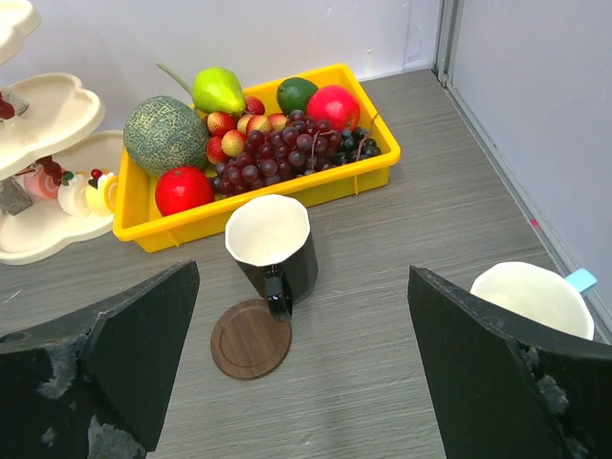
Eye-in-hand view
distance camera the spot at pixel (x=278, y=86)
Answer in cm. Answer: 57.7cm
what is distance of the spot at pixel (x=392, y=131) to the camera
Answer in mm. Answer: 586mm
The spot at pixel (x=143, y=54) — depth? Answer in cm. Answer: 62.7cm
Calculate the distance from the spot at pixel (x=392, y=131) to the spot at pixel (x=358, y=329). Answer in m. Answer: 0.330m
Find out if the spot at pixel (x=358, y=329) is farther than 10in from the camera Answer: Yes
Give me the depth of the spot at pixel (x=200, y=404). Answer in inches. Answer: 14.8in
